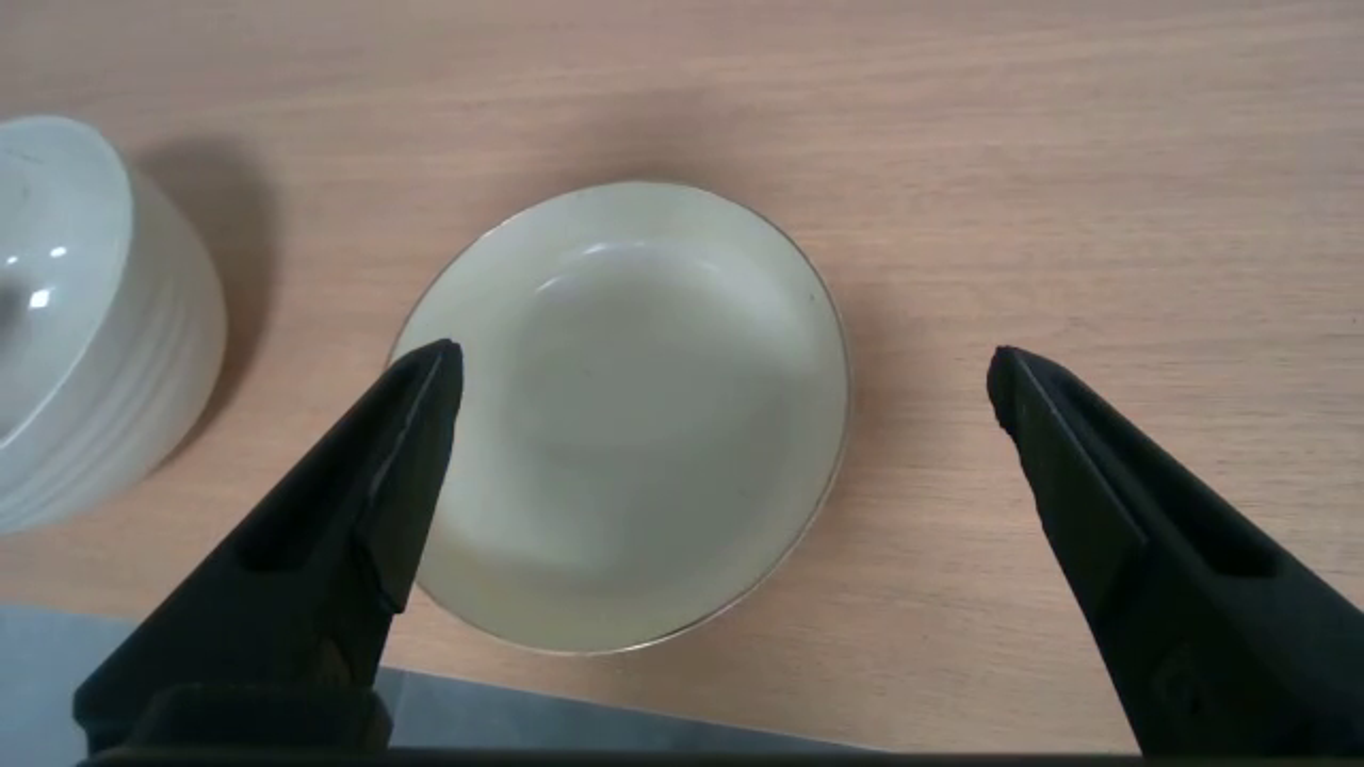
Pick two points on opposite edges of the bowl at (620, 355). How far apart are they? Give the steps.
Real span ≈ 13.9 cm
Edges: (601, 187), (653, 642)
Span in pixels = sqrt((653 - 601)^2 + (642 - 187)^2) = 458 px
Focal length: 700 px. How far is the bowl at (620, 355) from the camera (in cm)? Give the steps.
Distance = focal length * real span / span in pixels = 700 * 13.9 / 458 = 21.2 cm
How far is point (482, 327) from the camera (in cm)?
23.5
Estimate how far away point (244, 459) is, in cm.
23.8
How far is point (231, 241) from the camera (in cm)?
29.5
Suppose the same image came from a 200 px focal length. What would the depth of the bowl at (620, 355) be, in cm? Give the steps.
Distance = focal length * real span / span in pixels = 200 * 13.9 / 458 = 6.1 cm
